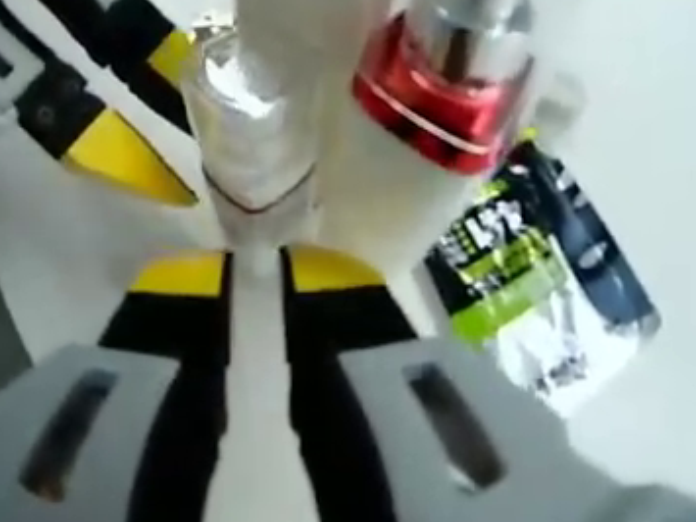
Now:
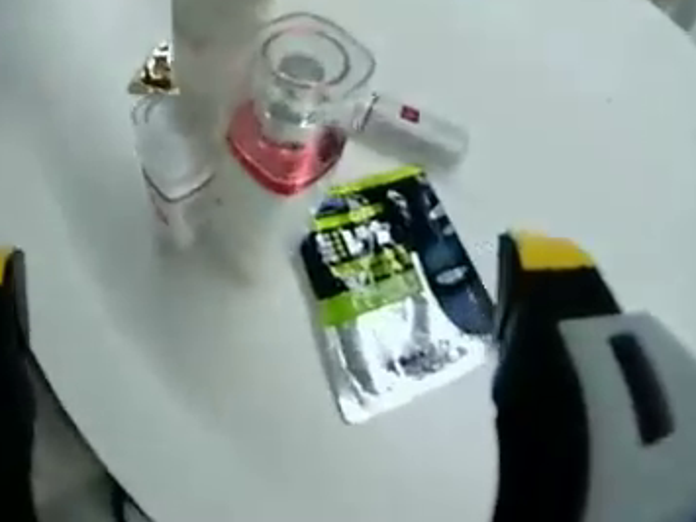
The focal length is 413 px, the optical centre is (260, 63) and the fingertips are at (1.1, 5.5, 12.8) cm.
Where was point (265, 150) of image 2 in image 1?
[428, 92]
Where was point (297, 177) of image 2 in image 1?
[484, 134]
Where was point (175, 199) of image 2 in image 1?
[258, 208]
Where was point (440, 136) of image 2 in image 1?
[557, 89]
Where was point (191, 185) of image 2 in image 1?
[285, 182]
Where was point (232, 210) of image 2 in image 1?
[344, 212]
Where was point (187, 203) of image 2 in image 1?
[274, 212]
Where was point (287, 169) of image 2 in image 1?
[466, 122]
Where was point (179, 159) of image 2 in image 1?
[269, 141]
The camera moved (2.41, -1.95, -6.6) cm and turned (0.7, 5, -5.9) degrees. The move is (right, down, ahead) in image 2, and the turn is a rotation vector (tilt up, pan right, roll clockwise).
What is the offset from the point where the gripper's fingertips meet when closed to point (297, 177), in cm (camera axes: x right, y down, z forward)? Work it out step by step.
In image 1: (484, 134)
Lens distortion: too large to triangulate
Depth ≈ 13.9 cm
Right of the camera ≈ 1.3 cm
Down from the camera ≈ 4.0 cm
Offset = (right, down, depth) - fingertips = (1.3, 4.0, 13.9) - (1.1, 5.5, 12.8) = (0.2, -1.5, 1.1) cm
Between the fingers? maybe
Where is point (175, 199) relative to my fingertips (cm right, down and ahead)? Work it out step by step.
In image 1: (258, 208)
Lens distortion: too large to triangulate
Depth ≈ 17.5 cm
Right of the camera ≈ -3.8 cm
Down from the camera ≈ 6.1 cm
Offset = (right, down, depth) - fingertips = (-3.8, 6.1, 17.5) - (1.1, 5.5, 12.8) = (-4.9, 0.6, 4.7) cm
Between the fingers? no
